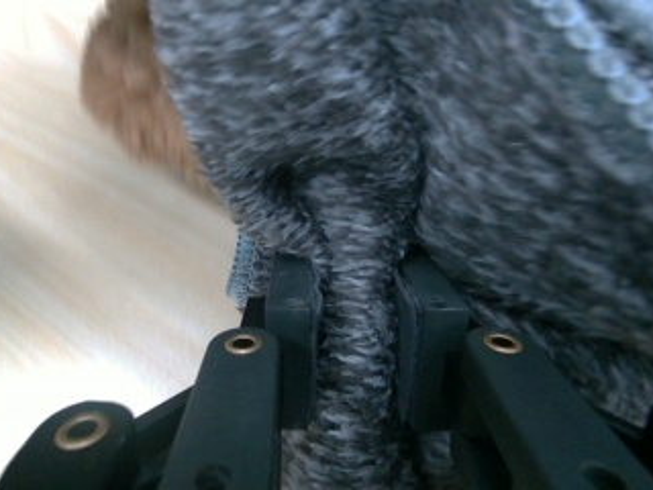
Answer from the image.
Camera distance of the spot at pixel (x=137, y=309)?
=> 17.1 cm
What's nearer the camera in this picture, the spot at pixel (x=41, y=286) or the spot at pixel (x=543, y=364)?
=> The spot at pixel (x=543, y=364)
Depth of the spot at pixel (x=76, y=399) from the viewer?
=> 15.7 cm
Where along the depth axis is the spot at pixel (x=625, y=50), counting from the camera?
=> 6.5 cm
